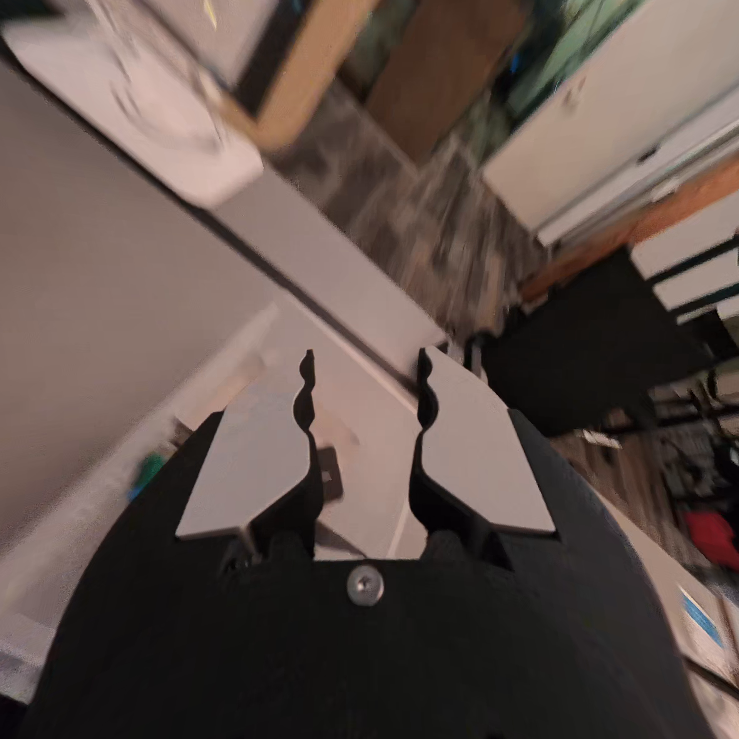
What's the distance from my viewpoint to the surface at (382, 151) (centimetres)? Write numbers in words.

Two hundred twenty-six centimetres.

how far between the small grey plate at (330, 473) and the surface at (286, 703)
In centimetres, please. Write numbers in words.

Thirty-two centimetres.

What's the depth of the surface at (286, 703) in this frame (centimetres)? Write numbers in words.

Four centimetres.

Estimate the camera's range to the surface at (57, 137). In centimetres, please. Write numbers in words.

Thirty-two centimetres.

